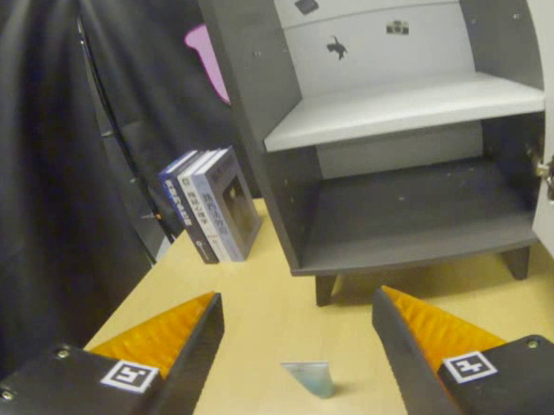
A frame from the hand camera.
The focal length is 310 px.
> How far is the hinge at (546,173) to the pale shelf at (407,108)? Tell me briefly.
17.9 cm or so.
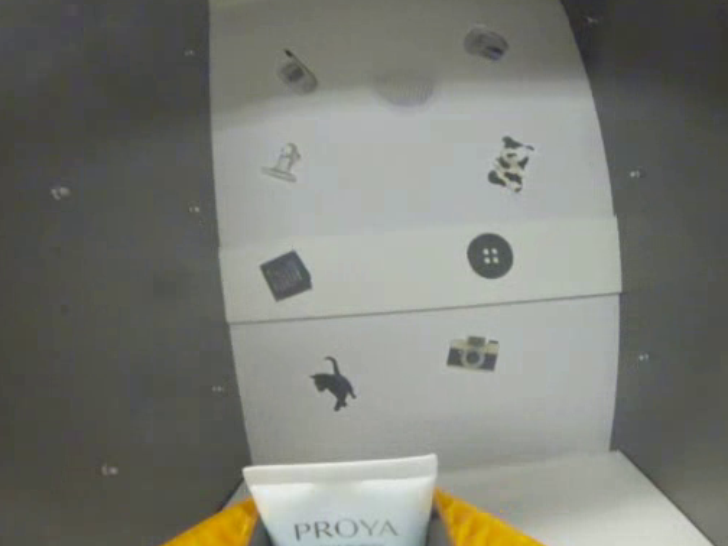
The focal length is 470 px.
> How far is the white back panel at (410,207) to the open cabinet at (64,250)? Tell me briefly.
25.4 cm or so.
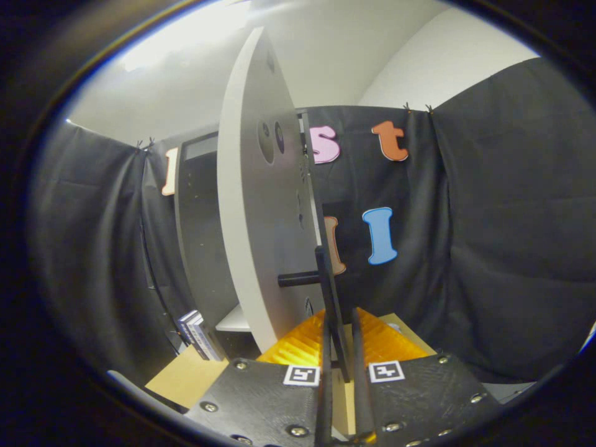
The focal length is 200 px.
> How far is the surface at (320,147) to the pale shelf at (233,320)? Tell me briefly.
86.0 cm or so.
